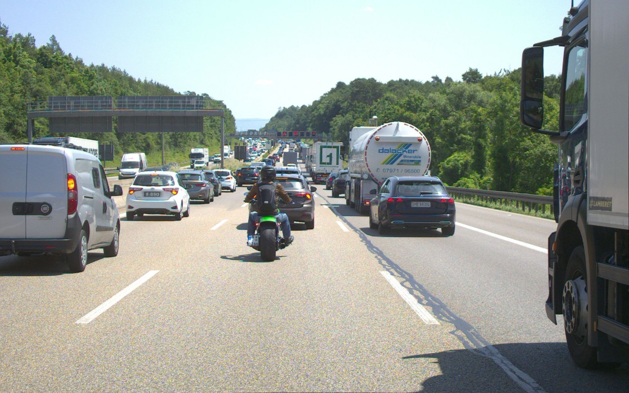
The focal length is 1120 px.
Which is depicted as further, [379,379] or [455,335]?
[455,335]

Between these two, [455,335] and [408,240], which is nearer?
[455,335]

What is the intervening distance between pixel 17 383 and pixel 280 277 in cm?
839

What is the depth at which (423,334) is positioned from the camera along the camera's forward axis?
34.7ft

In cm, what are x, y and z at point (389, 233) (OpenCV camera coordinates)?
(192, 103, 2819)

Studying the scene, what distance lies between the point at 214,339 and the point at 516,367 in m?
2.80

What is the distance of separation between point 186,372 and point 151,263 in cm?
986

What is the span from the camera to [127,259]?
62.3 feet

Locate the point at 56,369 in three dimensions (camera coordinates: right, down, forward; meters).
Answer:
(-1.94, 1.34, 8.52)

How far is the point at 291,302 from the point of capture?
13.1 meters

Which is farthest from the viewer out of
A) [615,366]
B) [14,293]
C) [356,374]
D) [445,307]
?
[14,293]

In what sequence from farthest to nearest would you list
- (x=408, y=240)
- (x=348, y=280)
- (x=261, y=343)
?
(x=408, y=240), (x=348, y=280), (x=261, y=343)

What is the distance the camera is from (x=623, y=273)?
7.84 meters

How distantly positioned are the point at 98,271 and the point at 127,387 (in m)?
9.28

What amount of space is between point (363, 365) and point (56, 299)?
5555mm

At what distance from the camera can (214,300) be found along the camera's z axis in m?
13.3

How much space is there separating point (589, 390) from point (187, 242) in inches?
650

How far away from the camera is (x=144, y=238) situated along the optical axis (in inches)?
977

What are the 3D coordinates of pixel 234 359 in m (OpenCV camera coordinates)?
(-0.63, 1.34, 9.07)

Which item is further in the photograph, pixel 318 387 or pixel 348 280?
pixel 348 280

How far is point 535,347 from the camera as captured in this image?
389 inches

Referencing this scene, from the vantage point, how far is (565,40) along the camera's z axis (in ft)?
29.8

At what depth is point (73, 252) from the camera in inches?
624
